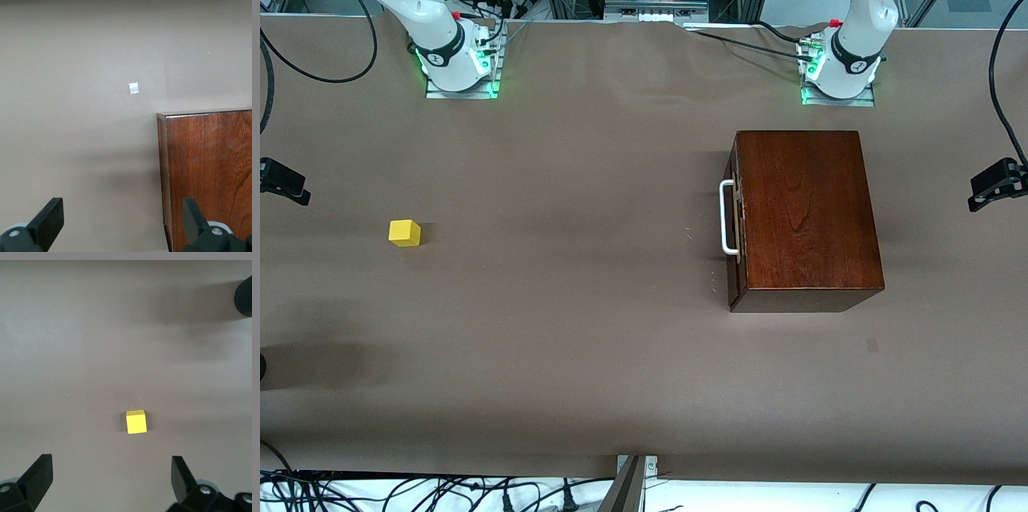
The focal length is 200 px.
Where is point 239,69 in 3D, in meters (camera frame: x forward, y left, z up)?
(0.558, -0.322, 0.161)

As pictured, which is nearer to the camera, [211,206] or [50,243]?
[50,243]

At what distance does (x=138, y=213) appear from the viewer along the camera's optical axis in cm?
60.4

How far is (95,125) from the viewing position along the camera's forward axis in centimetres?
59.2

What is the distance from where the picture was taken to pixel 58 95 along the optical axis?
1.941 feet

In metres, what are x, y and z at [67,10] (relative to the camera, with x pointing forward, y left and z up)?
(0.571, 0.161, 0.320)

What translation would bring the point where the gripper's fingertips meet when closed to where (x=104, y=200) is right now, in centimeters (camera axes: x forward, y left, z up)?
(44.3, 6.3, -15.8)

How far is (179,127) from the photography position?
371mm

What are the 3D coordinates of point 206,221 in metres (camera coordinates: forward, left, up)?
(0.114, -0.046, -0.055)

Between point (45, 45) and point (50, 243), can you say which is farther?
point (45, 45)

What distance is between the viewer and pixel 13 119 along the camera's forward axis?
0.605m

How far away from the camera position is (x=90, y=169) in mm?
603

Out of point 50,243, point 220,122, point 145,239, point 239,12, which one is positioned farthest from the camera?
point 145,239

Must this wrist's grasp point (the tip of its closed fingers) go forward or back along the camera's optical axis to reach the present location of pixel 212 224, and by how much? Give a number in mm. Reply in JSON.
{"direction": "back", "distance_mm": 29}

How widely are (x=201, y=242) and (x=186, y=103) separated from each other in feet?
1.679

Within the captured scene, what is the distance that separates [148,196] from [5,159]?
17.24 inches

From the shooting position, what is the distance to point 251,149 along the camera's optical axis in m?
0.367

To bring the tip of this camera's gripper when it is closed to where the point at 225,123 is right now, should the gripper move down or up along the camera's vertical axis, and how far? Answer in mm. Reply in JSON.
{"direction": "up", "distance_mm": 69}

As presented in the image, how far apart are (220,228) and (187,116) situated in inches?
10.72

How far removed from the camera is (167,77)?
22.48 inches

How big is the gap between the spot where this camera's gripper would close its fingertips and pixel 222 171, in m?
0.279

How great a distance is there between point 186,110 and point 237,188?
0.260m

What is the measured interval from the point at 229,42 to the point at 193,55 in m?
0.107

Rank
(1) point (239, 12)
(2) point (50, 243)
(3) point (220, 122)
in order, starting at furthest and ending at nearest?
(1) point (239, 12)
(3) point (220, 122)
(2) point (50, 243)

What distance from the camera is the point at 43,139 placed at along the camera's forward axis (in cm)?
60.4

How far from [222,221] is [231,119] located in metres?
0.199

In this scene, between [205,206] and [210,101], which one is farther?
[210,101]
